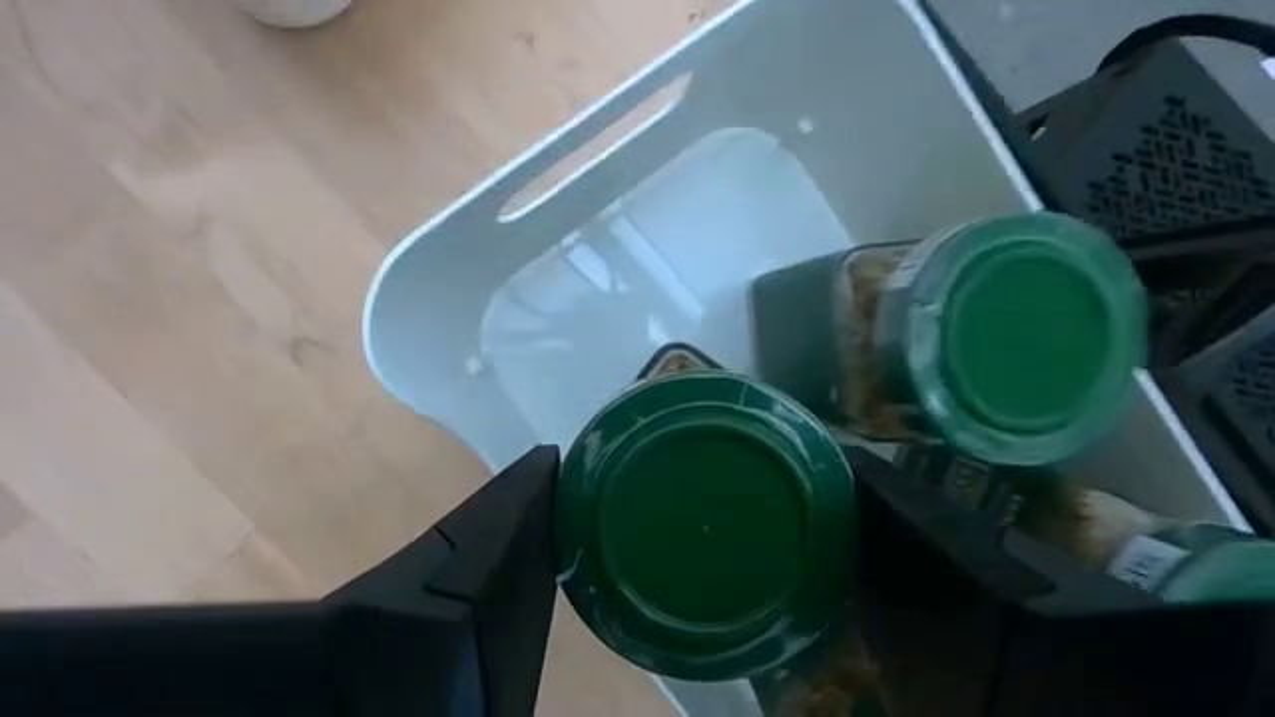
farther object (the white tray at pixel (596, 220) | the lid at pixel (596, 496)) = white tray
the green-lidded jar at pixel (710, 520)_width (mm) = 41
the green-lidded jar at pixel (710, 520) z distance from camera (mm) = 87
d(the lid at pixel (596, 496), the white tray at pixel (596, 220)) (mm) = 138
